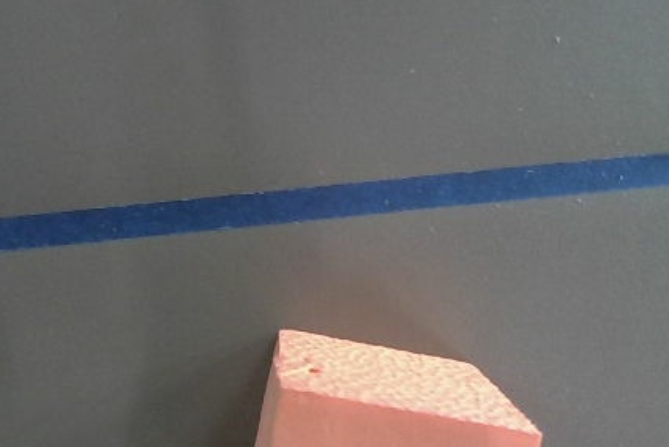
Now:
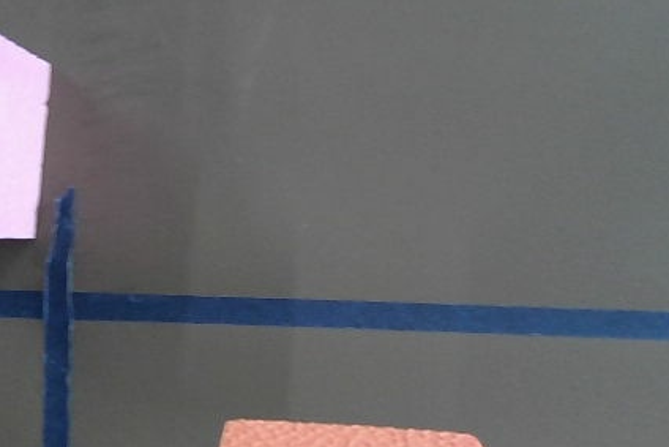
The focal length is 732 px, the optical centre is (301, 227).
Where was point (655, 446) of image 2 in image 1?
[385, 338]
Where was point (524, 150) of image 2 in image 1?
[179, 5]
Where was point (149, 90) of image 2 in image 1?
out of view
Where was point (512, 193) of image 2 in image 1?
[172, 60]
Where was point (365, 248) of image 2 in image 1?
[2, 151]
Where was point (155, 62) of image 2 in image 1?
out of view
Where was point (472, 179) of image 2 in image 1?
[120, 48]
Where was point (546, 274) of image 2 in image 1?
[228, 153]
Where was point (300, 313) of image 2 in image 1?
out of view
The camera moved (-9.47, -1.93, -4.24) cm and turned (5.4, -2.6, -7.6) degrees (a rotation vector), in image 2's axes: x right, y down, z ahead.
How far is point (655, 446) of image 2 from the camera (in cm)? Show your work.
In image 1: (385, 338)
Lens distortion: small
With the camera's turn undone = (385, 338) rotated by (-5.4, 2.6, 7.6) degrees = (400, 423)
Parallax in x = 400 − 655 = -255 px
Pixels from centre = 400 − 301 = 99 px
Depth = (focal length × move right − pixels from centre × move ahead) / parallax = (732 × (-9.47) − 99 × (-4.24)) / (-255) = (-6932.04 − (-419.76)) / (-255) = -6512.28 / (-255) = 25.5 cm
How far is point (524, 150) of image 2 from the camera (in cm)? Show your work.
In image 1: (179, 5)
Lens distortion: small
With the camera's turn undone = (179, 5) rotated by (-5.4, 2.6, 7.6) degrees = (240, 68)
Parallax in x = 240 − 524 = -284 px
Pixels from centre = 240 − 301 = -61 px
Depth = (focal length × move right − pixels from centre × move ahead) / parallax = (732 × (-9.47) − (-61) × (-4.24)) / (-284) = (-6932.04 − 258.64) / (-284) = -7190.68 / (-284) = 25.3 cm
